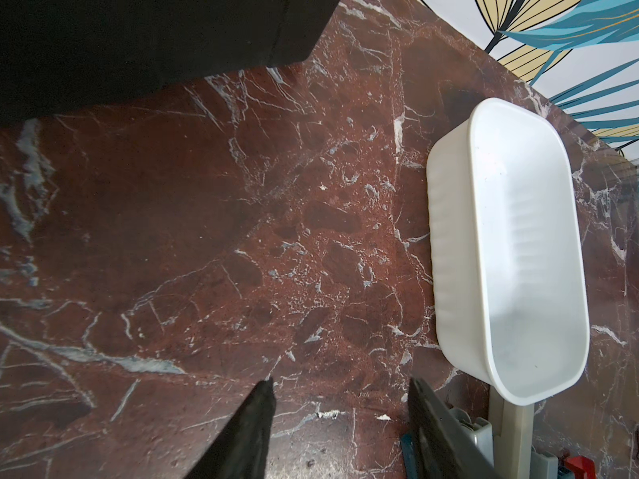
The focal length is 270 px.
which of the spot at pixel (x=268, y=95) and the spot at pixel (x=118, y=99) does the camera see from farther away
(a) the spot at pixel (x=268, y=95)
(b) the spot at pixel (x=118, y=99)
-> a
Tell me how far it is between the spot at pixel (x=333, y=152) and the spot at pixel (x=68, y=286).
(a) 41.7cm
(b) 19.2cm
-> b
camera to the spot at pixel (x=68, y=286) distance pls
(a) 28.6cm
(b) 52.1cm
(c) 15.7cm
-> c
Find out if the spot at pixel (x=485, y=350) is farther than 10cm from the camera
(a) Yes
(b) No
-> a
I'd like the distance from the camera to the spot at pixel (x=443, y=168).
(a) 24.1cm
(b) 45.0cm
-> a
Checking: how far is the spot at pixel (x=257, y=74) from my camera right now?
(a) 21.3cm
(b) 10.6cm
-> a
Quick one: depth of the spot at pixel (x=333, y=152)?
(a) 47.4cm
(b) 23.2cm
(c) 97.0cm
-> b
